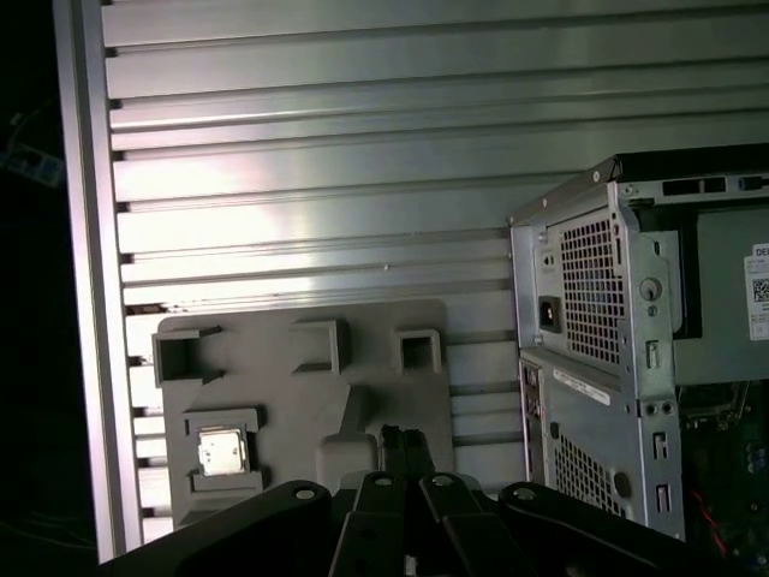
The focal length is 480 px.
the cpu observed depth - 34.9 cm
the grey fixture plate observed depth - 36.1 cm
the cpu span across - 3.5 cm
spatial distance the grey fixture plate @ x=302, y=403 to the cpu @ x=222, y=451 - 6.7 cm
